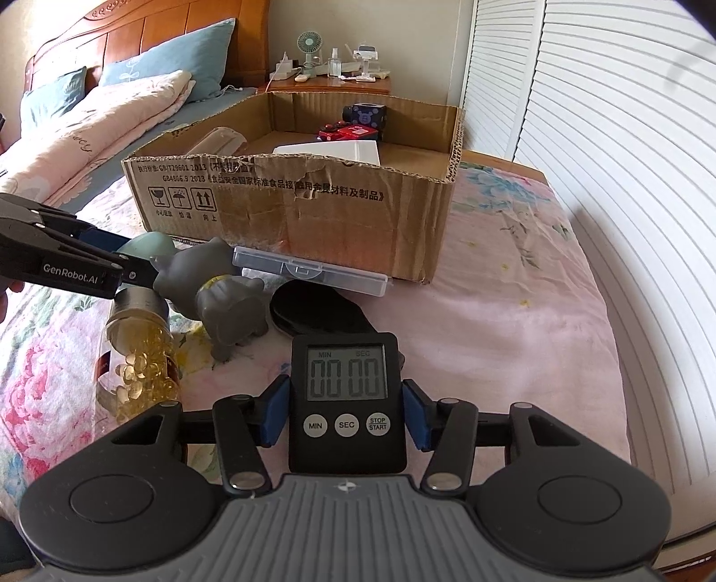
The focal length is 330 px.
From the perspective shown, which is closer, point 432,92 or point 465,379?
point 465,379

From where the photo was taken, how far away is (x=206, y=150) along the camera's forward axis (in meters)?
0.25

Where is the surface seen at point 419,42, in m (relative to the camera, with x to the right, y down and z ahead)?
(0.309, -1.135, 1.079)

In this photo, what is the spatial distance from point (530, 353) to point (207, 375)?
0.613 ft

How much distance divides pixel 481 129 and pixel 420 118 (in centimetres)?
84.6

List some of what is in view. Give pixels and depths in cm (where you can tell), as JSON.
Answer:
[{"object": "black digital timer", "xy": [347, 403], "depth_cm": 11.0}, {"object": "clear plastic case", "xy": [313, 271]}]

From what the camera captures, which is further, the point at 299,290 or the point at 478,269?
the point at 478,269

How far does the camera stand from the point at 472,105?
1.08m

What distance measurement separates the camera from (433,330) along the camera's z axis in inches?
7.64

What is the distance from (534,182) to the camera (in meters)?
0.35

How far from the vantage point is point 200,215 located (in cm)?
22.4

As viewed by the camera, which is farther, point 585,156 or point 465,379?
point 585,156

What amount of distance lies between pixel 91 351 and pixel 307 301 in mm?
155

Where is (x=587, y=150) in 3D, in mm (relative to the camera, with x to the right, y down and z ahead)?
(374, -242, 377)

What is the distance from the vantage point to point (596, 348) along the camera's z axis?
0.18m

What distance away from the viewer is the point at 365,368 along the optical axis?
11.7cm

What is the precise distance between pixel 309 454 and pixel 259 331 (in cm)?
9.4

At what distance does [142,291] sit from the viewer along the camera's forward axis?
6.28 inches
